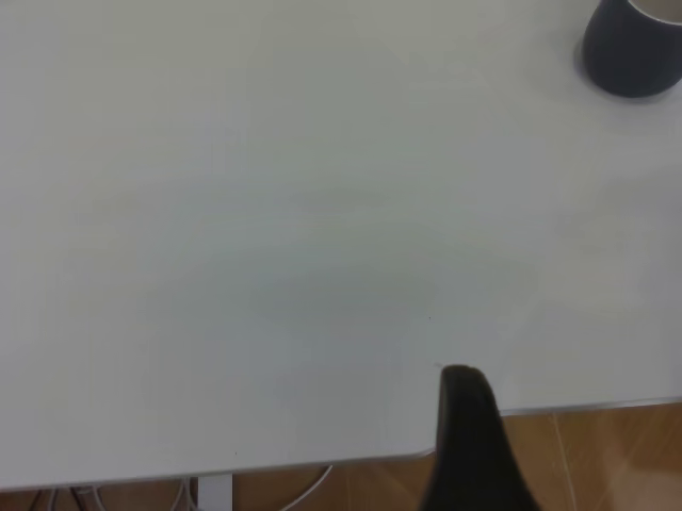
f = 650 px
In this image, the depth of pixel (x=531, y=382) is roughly 0.423 metres.
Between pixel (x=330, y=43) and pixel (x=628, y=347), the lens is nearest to pixel (x=628, y=347).
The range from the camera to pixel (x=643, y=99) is 0.520 metres.
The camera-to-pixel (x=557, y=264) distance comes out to 0.459 metres.
